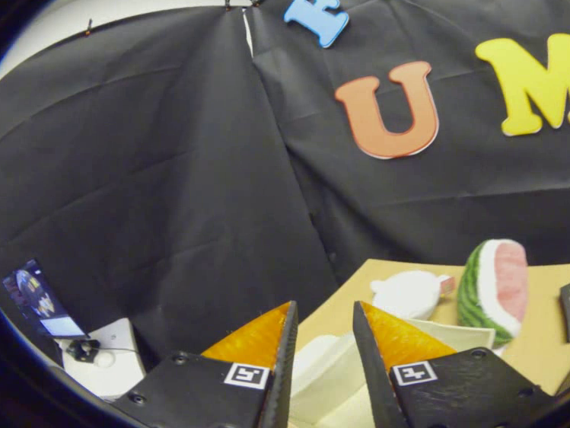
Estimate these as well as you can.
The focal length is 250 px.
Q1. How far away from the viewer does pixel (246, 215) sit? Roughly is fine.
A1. 85 centimeters

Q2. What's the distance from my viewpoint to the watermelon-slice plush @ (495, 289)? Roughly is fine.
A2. 27 centimeters

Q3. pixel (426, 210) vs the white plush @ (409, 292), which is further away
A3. pixel (426, 210)

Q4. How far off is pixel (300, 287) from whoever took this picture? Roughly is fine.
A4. 93 centimeters

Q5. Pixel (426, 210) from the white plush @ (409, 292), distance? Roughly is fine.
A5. 35 centimeters

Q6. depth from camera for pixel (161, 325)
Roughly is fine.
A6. 75 centimeters

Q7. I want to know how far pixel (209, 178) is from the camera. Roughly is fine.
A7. 80 centimeters

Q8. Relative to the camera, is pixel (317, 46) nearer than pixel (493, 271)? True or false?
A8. false

